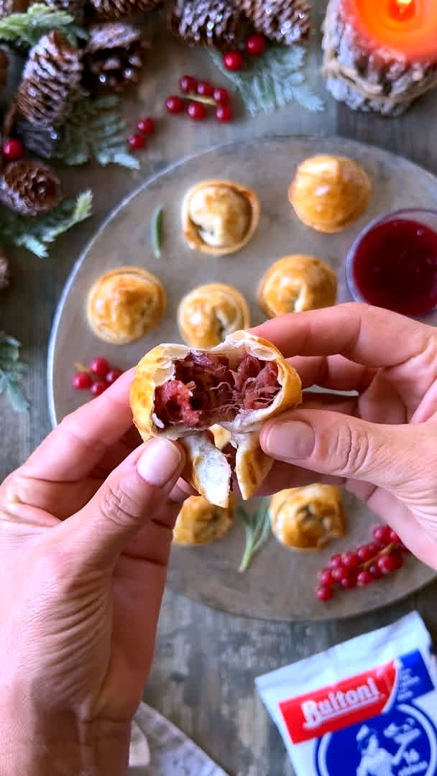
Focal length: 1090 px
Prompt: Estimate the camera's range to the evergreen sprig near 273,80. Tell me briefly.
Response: From the viewpoint of this photo, the evergreen sprig near 273,80 is 70 centimetres away.

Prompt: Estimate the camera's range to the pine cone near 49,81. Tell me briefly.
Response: From the viewpoint of this photo, the pine cone near 49,81 is 66 centimetres away.

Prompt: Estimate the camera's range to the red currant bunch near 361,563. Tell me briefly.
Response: From the viewpoint of this photo, the red currant bunch near 361,563 is 68 centimetres away.

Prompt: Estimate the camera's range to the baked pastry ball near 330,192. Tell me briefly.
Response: From the viewpoint of this photo, the baked pastry ball near 330,192 is 67 centimetres away.

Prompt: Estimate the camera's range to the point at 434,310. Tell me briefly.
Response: From the viewpoint of this photo, the point at 434,310 is 67 centimetres away.

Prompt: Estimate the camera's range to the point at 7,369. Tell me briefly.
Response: From the viewpoint of this photo, the point at 7,369 is 69 centimetres away.

